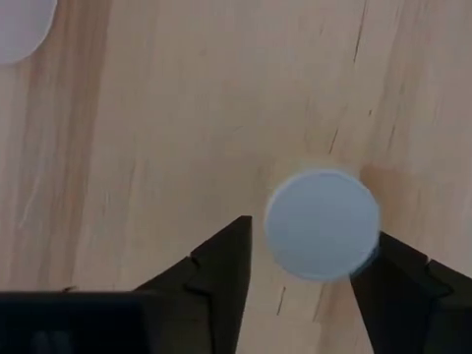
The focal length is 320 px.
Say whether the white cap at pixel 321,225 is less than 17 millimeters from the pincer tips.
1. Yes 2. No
2. No
